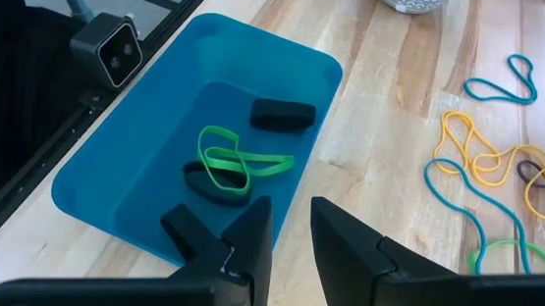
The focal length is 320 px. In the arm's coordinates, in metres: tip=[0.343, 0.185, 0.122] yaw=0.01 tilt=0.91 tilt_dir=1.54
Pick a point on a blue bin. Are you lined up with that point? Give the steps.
Blue bin: at (152, 112)
Going straight down, the gripper lands at: (272, 286)
Offset right in the picture ≈ -0.094 m
Offset up in the picture ≈ 0.115 m
Picture right, in the arm's axes = (cos(yaw), sin(yaw)) = (cos(0.01), sin(0.01)) = (1.000, 0.010)
Picture up, in the arm's axes = (-sin(yaw), cos(yaw)) = (-0.010, 1.000)
Move = offset right * picture right + offset up * picture up = -0.094 * (1.000, 0.010) + 0.115 * (-0.010, 1.000) = (-0.095, 0.114) m
Target = tip + move = (0.343, 0.185) + (-0.095, 0.114) = (0.248, 0.299) m
Length of the move = sqrt((-0.095)^2 + 0.114^2) = 0.148 m
Lined up (within 0.02 m)? 0.148 >= 0.02, so no
